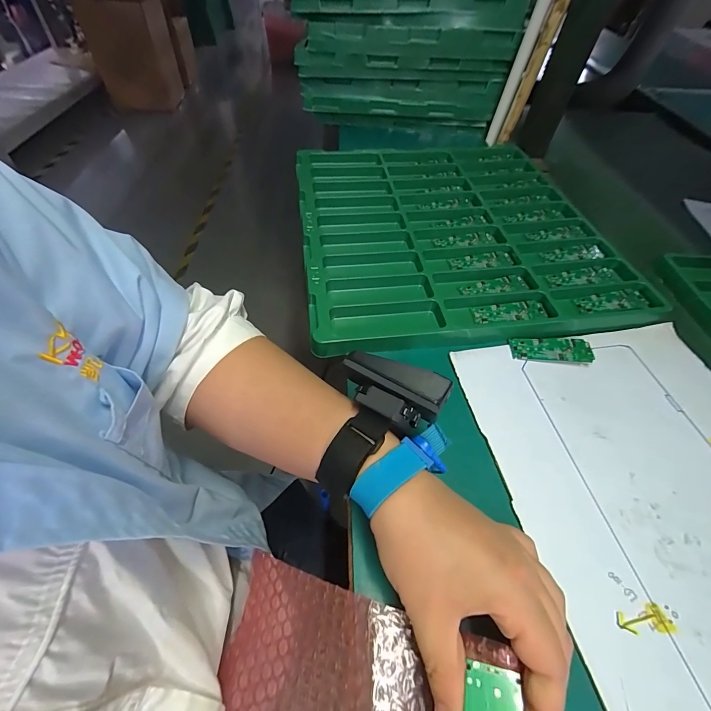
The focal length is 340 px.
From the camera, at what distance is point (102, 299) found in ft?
0.652

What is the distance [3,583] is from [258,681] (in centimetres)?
18.0

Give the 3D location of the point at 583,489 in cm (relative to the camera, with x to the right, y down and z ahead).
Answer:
(16.9, 9.9, 25.5)

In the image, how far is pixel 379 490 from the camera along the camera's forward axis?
7.83 inches

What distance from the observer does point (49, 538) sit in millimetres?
125

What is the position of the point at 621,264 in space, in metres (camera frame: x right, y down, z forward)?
(0.306, -0.104, 0.395)

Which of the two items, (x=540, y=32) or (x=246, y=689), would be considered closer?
(x=246, y=689)

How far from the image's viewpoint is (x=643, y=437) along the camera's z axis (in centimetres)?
28.2

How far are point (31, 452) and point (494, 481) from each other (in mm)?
269

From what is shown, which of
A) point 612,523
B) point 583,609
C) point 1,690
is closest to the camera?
point 1,690

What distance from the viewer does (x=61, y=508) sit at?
5.27 inches

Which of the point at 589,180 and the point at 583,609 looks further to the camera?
the point at 589,180

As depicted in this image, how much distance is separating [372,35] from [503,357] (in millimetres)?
568

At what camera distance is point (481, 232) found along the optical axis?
1.433ft

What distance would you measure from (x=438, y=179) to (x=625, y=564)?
1.629ft

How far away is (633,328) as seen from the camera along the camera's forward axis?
0.353 m

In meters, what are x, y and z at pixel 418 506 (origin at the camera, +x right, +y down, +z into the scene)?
(0.035, 0.083, 0.188)

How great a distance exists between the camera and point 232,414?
245 mm

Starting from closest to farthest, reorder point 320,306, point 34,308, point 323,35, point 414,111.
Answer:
point 34,308
point 320,306
point 323,35
point 414,111

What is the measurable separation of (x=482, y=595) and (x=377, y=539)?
57mm

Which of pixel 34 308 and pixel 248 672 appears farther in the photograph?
pixel 248 672

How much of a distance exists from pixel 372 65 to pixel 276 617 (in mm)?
750

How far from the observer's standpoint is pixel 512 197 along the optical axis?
0.492 meters
